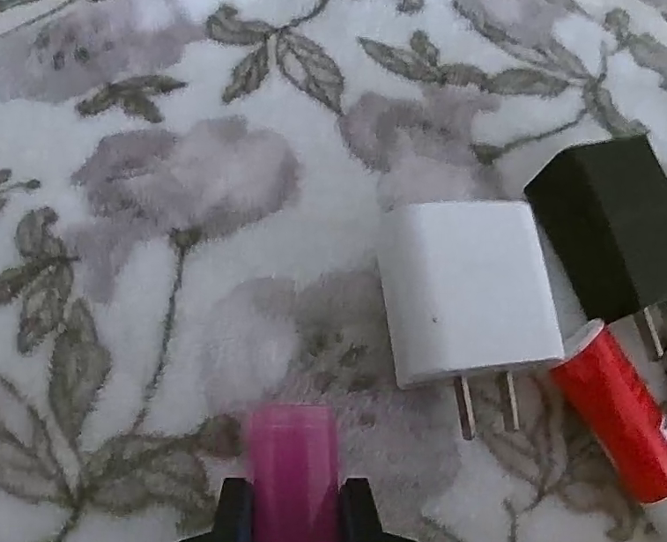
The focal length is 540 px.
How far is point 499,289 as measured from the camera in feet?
0.408

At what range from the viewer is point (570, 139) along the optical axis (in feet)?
0.594

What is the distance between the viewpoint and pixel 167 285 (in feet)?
0.459

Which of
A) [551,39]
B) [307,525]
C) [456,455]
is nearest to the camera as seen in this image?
[307,525]

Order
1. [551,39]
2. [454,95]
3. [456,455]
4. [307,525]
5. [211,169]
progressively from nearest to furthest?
1. [307,525]
2. [456,455]
3. [211,169]
4. [454,95]
5. [551,39]

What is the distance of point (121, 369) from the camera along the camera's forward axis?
129 millimetres

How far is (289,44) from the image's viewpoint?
180mm

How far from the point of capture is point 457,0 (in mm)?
196

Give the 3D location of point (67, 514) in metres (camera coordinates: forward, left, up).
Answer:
(0.113, 0.066, -0.059)

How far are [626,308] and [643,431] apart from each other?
34mm

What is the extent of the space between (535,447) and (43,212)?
6.14 inches

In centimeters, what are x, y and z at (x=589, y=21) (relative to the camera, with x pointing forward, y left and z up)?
(21.2, -11.9, 11.9)

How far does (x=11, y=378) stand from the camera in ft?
0.406

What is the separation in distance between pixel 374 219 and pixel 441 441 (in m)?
0.065

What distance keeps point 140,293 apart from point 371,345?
63 millimetres

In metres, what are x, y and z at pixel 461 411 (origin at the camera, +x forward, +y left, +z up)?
(0.128, -0.032, -0.034)

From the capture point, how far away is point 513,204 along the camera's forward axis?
133mm

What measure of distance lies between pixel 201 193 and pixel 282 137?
0.103 ft

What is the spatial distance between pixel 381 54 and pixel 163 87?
7.6cm

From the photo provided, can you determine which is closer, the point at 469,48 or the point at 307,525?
the point at 307,525

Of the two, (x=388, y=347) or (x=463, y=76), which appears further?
(x=463, y=76)

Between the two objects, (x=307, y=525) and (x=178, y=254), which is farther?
(x=178, y=254)

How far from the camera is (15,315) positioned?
0.131 m
